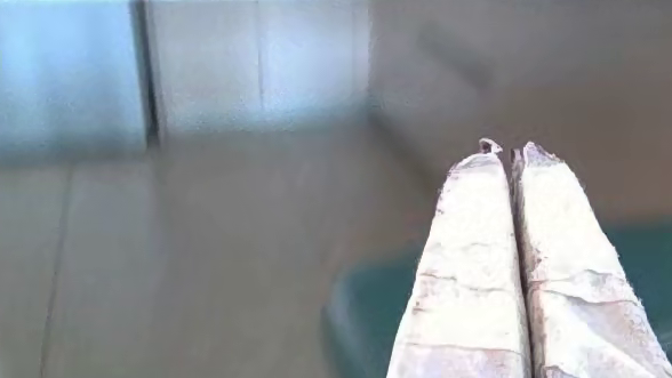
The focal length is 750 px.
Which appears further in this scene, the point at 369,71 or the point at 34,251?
the point at 369,71

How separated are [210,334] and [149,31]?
3.827ft

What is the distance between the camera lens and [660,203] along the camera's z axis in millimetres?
1070

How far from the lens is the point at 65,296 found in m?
1.64

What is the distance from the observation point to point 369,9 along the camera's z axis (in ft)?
8.09

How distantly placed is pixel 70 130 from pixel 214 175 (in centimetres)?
50.4

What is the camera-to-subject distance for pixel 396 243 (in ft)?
5.96

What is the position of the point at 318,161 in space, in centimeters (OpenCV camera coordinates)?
(-4.4, -8.1, 224.6)

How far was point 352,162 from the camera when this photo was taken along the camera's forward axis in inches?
88.62

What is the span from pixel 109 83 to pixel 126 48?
12.1cm

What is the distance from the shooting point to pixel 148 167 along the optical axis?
2.19 metres

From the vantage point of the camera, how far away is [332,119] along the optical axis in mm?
2573

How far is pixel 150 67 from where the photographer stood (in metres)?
2.38

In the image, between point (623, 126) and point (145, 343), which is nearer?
point (623, 126)

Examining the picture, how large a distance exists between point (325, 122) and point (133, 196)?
750mm

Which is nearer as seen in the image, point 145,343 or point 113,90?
point 145,343

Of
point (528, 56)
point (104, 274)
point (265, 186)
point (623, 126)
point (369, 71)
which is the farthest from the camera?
point (369, 71)

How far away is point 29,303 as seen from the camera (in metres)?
1.61

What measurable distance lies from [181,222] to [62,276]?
1.051ft

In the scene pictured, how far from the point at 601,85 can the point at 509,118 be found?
1.196 feet

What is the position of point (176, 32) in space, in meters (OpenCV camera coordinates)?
(-0.474, -0.476, 2.373)

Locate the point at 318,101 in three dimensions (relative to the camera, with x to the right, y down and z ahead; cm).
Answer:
(-5.0, -30.0, 258.7)

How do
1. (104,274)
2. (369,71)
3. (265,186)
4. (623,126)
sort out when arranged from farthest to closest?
(369,71)
(265,186)
(104,274)
(623,126)
